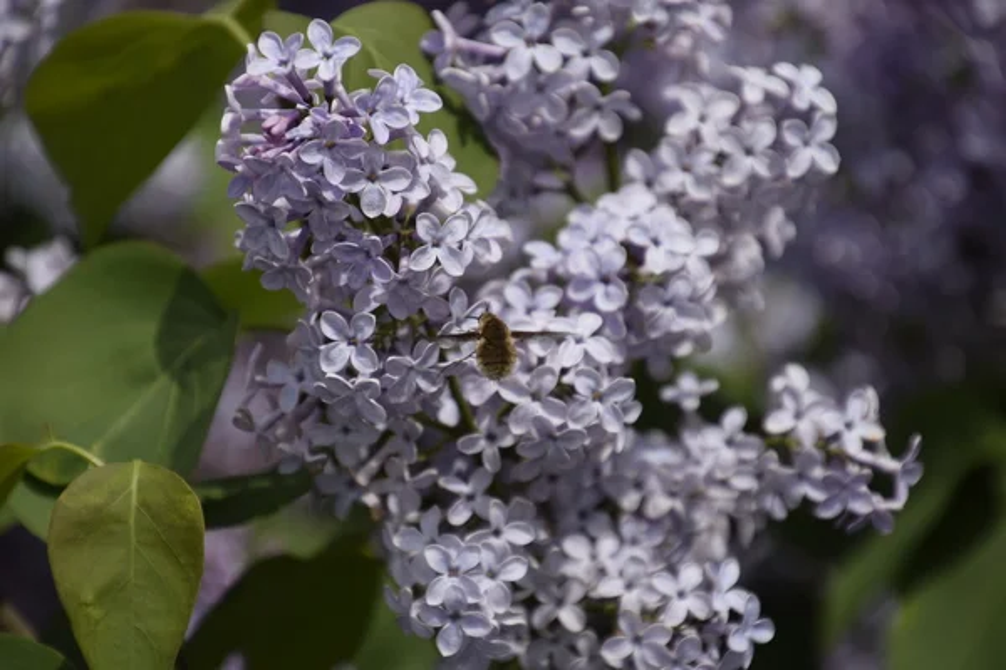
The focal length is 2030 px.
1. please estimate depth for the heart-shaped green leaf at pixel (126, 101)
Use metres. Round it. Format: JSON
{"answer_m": 0.42}
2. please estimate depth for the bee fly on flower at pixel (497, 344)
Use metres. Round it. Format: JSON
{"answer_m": 0.36}
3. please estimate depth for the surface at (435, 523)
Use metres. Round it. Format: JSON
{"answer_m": 0.37}
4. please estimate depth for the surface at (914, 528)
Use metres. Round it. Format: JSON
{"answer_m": 0.51}
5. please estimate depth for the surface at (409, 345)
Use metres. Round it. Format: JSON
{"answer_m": 0.36}
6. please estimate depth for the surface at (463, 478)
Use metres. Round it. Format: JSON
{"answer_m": 0.38}
